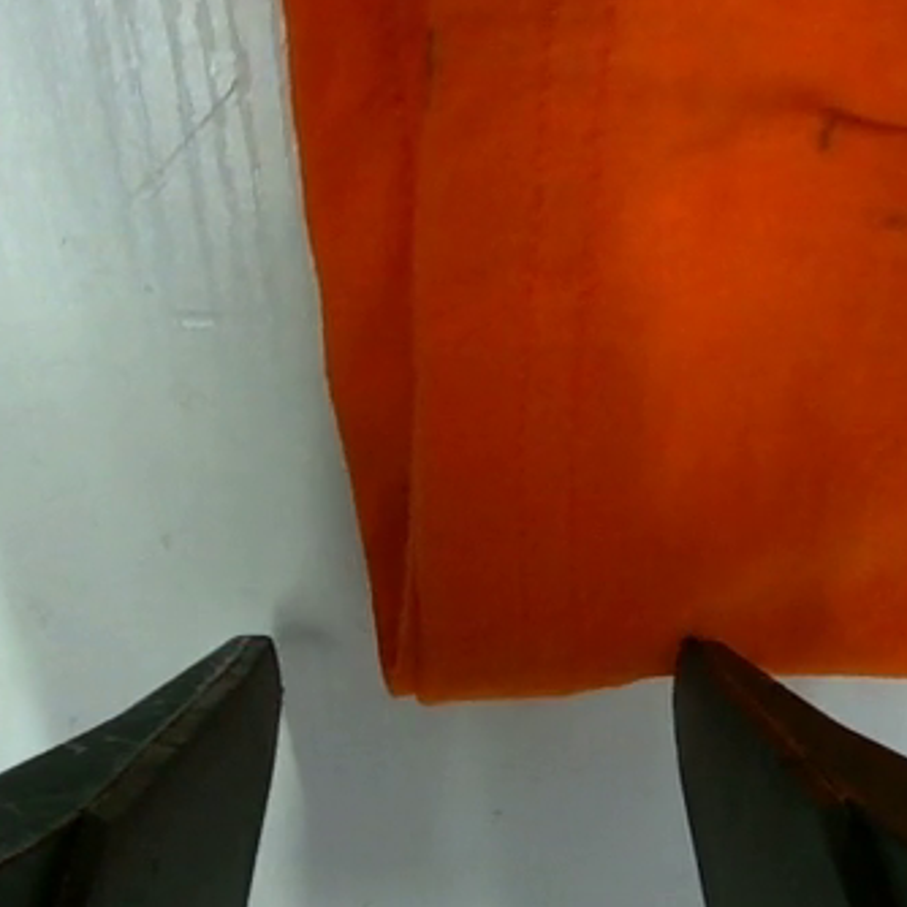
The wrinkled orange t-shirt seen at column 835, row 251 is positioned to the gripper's right.
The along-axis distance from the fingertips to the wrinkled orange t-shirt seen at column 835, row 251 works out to 27 mm.
